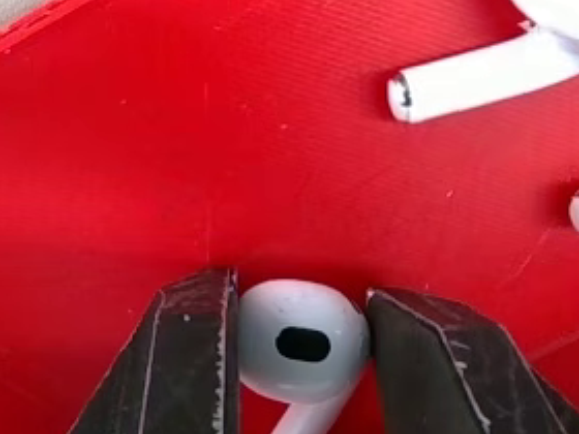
Checking: how far is the red tray @ 13,265 from my camera right now?
10.2 cm

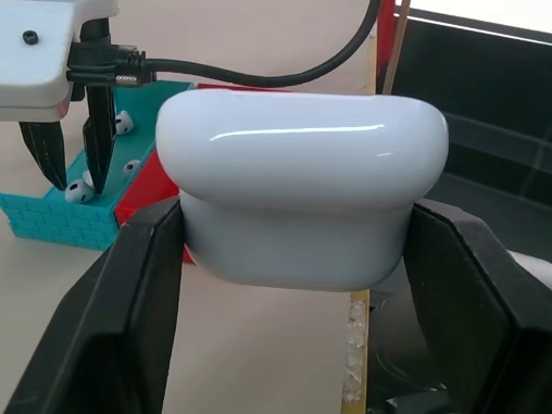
Checking: how far is the spot at pixel 293,101 from my camera right now?
7.4 cm

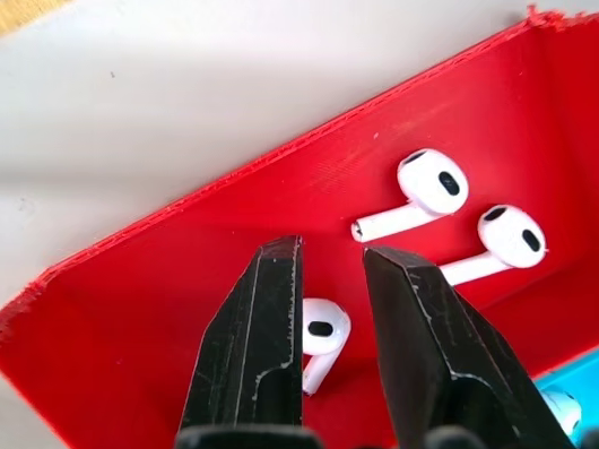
Checking: how far is the earbuds @ 327,330 from my camera right now?
12.2 cm

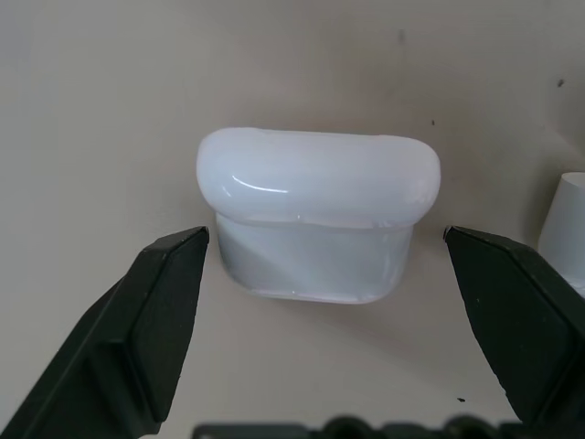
Checking: how far is the white case @ 316,225 from my camera right now?
7.8 cm

